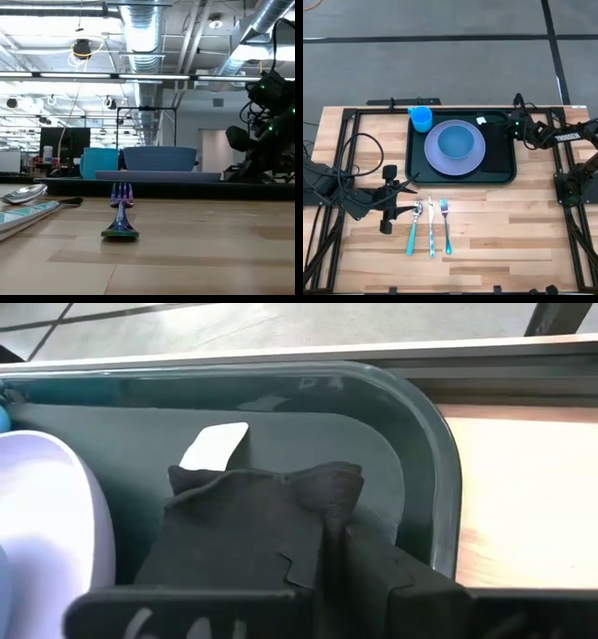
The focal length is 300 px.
Sideways adjustment for the napkin at (242, 527)?
[A] 0.03 metres left
[B] 0.03 metres right
[A] 0.03 metres left
What lateral offset separates the white tag at (215, 444) from the gripper's fingertips?
[A] 0.06 metres right
[B] 0.06 metres left
[B] 0.06 metres left
How far in front of the end effector tip, along its axis, is the white tag at (215, 444)?
[A] 0.03 metres
[B] 0.05 metres
[C] 0.09 metres
[C] 0.09 metres
